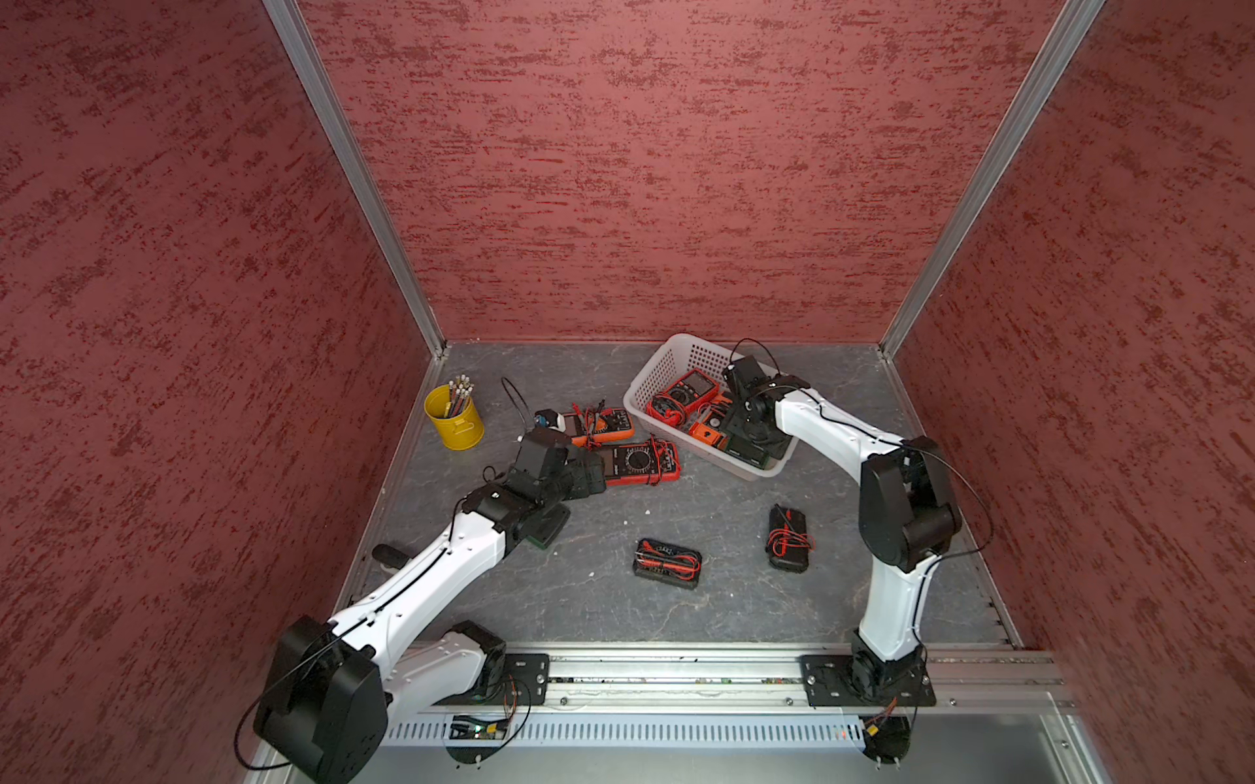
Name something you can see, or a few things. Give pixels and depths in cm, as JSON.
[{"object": "yellow metal pen cup", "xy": [463, 431], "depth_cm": 97.2}, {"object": "pens in cup", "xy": [461, 387], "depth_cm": 91.2}]
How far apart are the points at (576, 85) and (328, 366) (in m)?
0.652
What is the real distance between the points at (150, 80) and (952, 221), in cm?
127.9
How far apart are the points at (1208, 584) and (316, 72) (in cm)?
143.3
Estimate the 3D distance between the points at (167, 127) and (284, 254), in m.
0.209
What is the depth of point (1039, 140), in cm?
81.1
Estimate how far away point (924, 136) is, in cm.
86.6
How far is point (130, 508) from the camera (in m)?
0.519
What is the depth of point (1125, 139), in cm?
67.0
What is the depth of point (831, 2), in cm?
71.2
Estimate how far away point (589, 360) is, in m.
1.202
